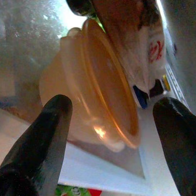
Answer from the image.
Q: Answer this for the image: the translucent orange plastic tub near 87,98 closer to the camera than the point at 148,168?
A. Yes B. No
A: A. Yes
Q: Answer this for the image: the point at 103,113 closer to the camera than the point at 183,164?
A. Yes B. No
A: B. No
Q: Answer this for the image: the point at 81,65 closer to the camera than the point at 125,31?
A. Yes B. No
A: A. Yes
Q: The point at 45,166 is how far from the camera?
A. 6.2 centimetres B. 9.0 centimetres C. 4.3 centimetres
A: A. 6.2 centimetres
